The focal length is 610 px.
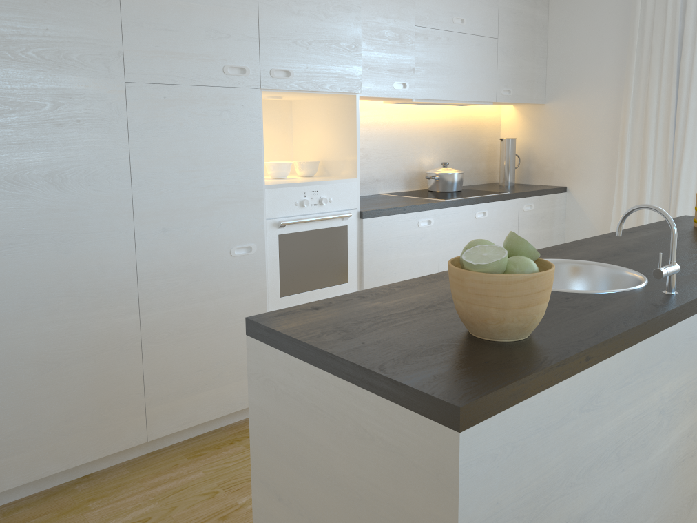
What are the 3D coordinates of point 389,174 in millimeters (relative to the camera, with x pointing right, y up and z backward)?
(274, 581, -4054)

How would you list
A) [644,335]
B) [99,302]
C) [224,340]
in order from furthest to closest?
[224,340]
[99,302]
[644,335]

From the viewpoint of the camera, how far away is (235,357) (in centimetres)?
278

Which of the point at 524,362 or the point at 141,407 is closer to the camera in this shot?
the point at 524,362

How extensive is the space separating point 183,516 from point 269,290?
1022 millimetres

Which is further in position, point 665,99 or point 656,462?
point 665,99

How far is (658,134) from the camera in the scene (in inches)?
150

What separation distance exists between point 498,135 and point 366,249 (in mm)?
2128

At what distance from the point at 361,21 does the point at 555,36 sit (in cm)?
182

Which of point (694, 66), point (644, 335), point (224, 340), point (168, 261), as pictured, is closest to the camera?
point (644, 335)

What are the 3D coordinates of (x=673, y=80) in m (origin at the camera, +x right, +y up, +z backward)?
(1.99, 1.11, -3.69)

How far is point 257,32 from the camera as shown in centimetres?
259

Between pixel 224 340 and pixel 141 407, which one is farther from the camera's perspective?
pixel 224 340

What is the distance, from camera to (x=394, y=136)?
404cm

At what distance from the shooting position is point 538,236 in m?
4.27

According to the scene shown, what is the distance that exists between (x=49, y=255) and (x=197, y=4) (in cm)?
113

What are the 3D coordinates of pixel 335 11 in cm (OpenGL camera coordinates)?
(-6, 119, -284)

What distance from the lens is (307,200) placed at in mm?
2917

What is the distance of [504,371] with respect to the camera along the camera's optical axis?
104 centimetres

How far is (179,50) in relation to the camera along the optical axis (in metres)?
2.38

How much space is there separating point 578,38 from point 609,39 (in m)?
0.23

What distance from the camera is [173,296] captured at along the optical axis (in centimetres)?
254

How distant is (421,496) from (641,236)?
5.68ft
